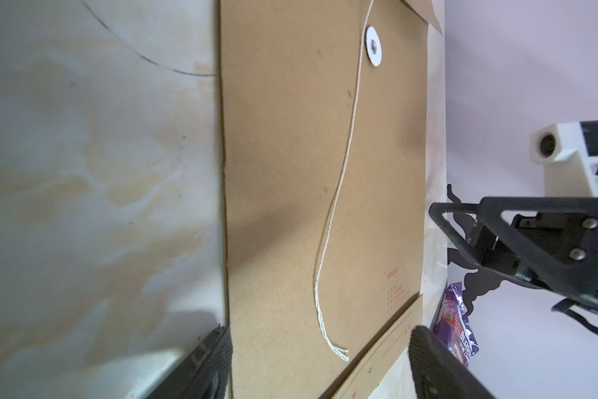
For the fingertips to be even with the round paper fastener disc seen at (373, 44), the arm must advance 134 millimeters.
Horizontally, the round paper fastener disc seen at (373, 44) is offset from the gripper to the right.
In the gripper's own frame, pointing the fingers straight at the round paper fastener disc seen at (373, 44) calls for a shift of 39 millimeters right and 104 millimeters up.
